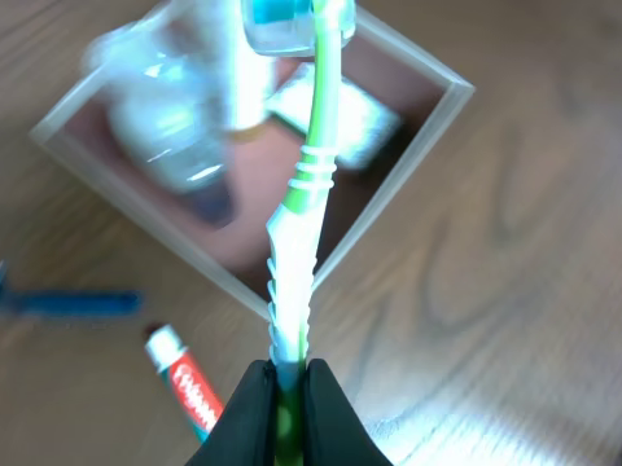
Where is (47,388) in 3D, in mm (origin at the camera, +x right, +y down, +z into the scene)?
(-191, 113, 289)

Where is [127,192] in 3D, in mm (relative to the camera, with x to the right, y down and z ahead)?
(-150, -33, 332)

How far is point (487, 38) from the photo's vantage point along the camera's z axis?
39.9 centimetres

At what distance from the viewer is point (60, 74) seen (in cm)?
35.5

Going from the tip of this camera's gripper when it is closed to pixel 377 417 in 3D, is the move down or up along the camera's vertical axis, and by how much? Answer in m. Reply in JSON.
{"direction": "down", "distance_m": 0.099}

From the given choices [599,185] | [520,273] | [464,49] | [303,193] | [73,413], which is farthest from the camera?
[464,49]

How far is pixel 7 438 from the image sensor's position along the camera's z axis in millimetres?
278

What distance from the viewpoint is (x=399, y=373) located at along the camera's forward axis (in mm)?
314

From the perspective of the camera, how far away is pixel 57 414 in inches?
11.22

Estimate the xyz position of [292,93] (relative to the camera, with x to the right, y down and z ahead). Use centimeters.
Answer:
(-1.7, -11.9, 36.0)

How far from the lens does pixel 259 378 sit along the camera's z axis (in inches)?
3.31

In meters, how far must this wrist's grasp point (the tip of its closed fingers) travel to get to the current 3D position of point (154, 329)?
0.241

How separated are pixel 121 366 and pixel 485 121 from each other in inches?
14.10

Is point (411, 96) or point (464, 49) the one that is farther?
point (464, 49)

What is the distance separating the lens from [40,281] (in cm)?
30.8

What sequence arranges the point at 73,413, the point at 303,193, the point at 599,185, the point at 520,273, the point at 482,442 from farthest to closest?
the point at 599,185 > the point at 520,273 > the point at 482,442 > the point at 73,413 > the point at 303,193

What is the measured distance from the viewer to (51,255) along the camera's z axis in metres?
0.314

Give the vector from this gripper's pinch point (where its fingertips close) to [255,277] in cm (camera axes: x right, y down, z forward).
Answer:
(-3.5, 0.1, 22.8)

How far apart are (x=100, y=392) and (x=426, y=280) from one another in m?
0.258

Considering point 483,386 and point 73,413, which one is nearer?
point 73,413

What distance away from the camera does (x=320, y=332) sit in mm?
317

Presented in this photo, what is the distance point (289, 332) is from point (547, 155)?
0.361 meters

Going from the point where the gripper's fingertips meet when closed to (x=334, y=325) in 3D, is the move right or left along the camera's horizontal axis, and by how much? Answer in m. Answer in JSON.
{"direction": "right", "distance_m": 0.026}

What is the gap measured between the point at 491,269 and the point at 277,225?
0.962ft

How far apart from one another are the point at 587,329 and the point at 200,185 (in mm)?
307

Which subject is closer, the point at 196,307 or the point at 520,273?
the point at 196,307

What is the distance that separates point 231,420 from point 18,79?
41.0cm
